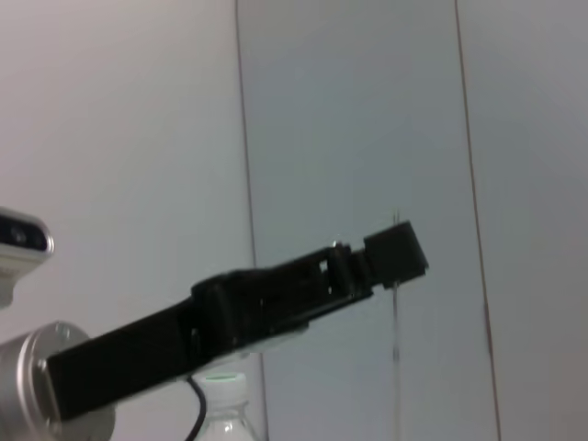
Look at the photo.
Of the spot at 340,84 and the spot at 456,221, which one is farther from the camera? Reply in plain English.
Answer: Farther: the spot at 340,84
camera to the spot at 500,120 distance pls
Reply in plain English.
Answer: Around 53.3 centimetres.
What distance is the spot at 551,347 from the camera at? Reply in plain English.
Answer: Roughly 49.6 centimetres from the viewpoint.
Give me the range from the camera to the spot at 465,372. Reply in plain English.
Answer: 56.6 centimetres from the camera.
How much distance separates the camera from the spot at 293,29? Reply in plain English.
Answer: About 79.0 centimetres from the camera.
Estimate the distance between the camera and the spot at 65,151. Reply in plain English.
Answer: I'd say 75.7 centimetres.
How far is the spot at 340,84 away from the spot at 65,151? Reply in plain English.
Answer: ~37.9 centimetres
